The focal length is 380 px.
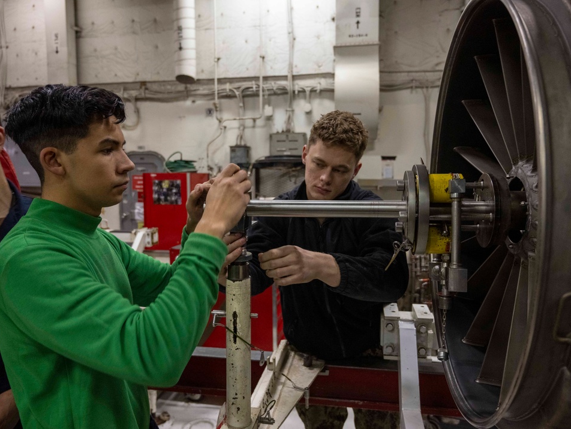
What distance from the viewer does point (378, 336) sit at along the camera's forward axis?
4.69 ft

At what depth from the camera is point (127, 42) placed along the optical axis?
4502 mm

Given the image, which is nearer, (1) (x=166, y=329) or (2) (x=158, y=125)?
(1) (x=166, y=329)

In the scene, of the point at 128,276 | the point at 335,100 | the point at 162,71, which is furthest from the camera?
the point at 162,71

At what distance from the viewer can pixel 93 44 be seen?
15.0 feet

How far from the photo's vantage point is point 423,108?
403 cm

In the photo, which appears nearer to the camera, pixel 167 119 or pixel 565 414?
pixel 565 414

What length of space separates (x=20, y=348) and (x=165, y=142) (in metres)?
4.16

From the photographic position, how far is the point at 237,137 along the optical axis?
14.4 feet

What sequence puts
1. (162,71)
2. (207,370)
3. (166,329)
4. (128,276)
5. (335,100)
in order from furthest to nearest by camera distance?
(162,71) > (335,100) > (207,370) > (128,276) > (166,329)

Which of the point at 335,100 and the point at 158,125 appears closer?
the point at 335,100

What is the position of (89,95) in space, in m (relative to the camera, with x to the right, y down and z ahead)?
(-0.40, -0.24, 0.78)

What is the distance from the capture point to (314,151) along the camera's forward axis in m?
1.36

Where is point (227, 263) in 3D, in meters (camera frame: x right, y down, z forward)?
(-0.13, 0.11, 0.85)

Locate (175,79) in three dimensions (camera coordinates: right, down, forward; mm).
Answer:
(-1291, -1579, 4453)

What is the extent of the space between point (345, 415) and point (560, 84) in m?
1.45

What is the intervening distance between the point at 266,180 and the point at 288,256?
2928 millimetres

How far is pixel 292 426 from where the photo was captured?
7.82 feet

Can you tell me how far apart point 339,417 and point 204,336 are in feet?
2.52

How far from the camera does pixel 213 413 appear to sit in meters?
2.59

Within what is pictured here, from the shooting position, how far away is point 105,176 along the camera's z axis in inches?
31.2

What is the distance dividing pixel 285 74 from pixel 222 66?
74 cm

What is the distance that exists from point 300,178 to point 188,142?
157 cm
